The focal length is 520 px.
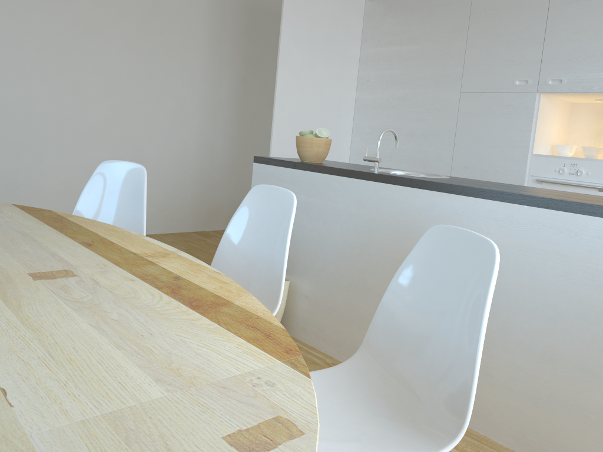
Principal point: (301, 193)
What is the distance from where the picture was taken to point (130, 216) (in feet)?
7.74

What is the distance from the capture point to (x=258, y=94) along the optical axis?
581cm

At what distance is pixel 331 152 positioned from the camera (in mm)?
4790

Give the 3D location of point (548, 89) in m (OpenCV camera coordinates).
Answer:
(1.70, -0.72, 3.60)

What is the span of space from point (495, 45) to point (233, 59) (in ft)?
9.01

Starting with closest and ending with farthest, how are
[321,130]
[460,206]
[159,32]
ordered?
[460,206]
[321,130]
[159,32]

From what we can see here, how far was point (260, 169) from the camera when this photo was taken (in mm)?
3058

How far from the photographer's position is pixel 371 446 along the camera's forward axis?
3.57ft

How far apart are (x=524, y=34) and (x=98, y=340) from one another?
3.72 metres

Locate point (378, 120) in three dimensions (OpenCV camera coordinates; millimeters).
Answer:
(693, -657, 4701)

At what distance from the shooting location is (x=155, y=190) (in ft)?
16.9

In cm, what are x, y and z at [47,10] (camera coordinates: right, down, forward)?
(-208, -150, 427)

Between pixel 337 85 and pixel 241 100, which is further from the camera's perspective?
pixel 241 100

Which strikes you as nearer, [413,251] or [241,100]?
[413,251]

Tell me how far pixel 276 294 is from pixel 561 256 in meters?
1.00

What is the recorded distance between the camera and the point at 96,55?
4.58 meters

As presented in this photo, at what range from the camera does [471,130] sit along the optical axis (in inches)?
158

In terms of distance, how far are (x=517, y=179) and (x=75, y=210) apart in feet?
9.65

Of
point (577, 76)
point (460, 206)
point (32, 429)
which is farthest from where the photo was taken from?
point (577, 76)

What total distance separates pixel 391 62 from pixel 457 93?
2.44 feet

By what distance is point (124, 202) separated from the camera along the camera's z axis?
7.84ft

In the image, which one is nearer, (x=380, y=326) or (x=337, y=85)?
(x=380, y=326)

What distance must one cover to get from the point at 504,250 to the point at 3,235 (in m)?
1.69
